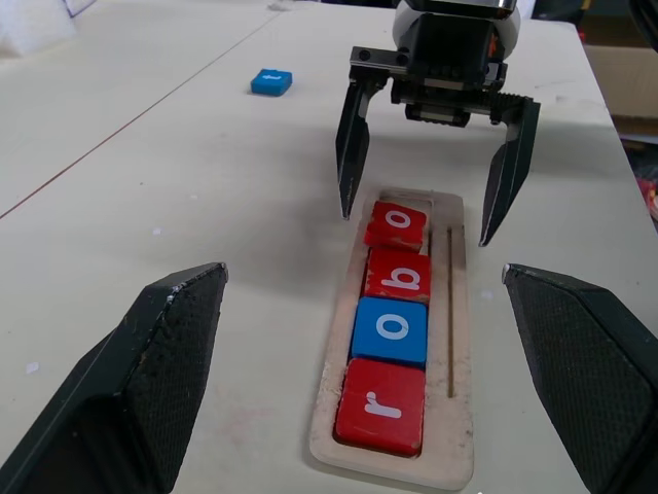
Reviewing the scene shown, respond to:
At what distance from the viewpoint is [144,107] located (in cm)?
33.9

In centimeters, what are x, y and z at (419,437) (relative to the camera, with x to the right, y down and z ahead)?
(3.4, 6.8, 14.6)

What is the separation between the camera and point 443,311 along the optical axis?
0.19 m

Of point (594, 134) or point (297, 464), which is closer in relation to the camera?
point (297, 464)

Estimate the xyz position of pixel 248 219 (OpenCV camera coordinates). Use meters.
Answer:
(-0.047, -0.019, 0.238)

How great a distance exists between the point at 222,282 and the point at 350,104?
0.14 meters

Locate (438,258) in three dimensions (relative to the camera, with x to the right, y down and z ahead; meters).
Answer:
(0.059, 0.004, 0.215)

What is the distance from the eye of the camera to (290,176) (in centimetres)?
27.1

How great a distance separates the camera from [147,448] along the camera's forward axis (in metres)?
0.06

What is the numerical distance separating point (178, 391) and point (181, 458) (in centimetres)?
1.3

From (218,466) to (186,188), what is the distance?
173 mm

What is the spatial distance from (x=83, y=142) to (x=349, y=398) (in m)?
0.27

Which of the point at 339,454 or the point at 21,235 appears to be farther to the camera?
the point at 21,235

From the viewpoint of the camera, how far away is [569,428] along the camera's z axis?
0.247ft

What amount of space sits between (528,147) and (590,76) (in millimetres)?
320

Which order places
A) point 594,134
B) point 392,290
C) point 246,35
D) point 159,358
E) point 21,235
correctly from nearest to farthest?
point 159,358 < point 392,290 < point 21,235 < point 594,134 < point 246,35

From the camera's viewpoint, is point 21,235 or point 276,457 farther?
point 21,235

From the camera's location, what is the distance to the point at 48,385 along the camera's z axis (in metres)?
0.16

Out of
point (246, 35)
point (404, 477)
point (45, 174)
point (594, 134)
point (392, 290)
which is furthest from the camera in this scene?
point (246, 35)

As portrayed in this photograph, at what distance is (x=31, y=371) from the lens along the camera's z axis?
0.545 feet

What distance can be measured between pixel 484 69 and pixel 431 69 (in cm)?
2.4

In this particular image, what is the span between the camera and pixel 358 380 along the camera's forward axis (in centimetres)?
16.0

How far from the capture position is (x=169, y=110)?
0.34 metres
